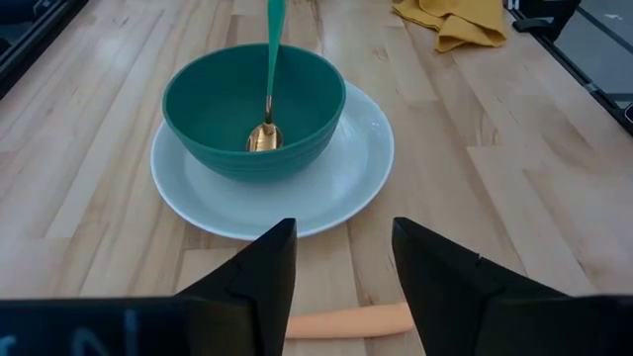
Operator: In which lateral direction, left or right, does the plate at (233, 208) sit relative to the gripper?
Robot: left
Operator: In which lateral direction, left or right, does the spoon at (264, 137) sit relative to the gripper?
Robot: left
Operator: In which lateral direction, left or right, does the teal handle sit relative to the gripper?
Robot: left
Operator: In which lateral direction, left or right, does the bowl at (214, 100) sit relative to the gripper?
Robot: left
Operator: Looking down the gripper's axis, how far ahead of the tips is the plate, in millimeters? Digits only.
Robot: 157
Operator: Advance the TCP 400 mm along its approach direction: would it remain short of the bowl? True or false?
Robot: false
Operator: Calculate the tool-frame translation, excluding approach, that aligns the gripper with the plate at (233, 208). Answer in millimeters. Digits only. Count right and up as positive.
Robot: (-85, -61)
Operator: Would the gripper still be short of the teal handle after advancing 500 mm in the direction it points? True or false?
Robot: false
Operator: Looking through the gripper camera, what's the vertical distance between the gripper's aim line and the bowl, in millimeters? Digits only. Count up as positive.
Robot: +24
